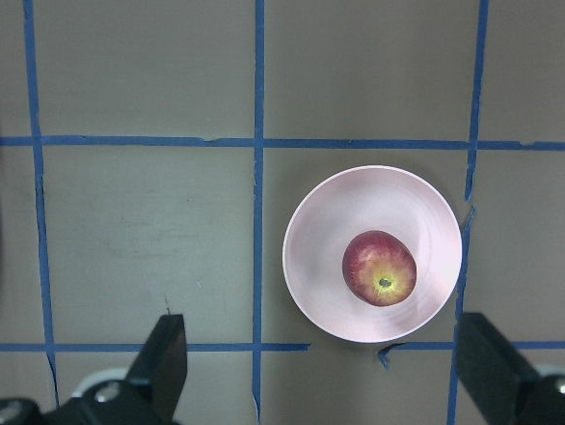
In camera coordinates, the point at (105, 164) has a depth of 490 mm.
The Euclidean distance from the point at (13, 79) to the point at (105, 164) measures 126 mm.
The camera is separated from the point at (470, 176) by 505 mm.
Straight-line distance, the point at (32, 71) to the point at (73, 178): 117 mm.
